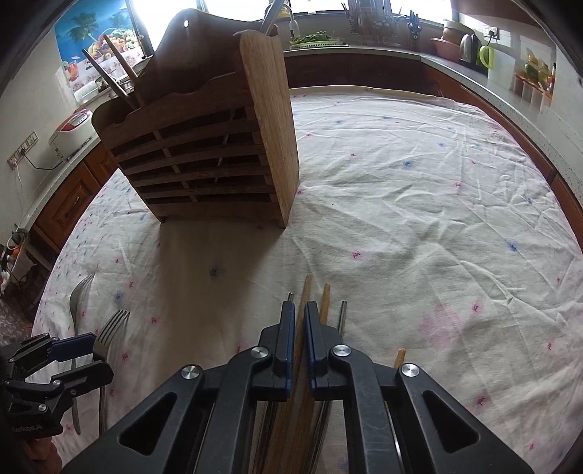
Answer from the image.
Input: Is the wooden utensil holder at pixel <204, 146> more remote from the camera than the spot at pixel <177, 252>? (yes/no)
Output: No.
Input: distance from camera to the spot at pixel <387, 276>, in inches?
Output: 5.4 inches.
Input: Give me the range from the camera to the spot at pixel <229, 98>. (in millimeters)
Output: 92 millimeters.
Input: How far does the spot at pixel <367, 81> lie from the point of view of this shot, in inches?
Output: 33.1 inches.
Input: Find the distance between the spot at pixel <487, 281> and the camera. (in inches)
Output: 4.7 inches.
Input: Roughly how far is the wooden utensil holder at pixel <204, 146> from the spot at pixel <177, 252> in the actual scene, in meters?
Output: 0.097 meters.
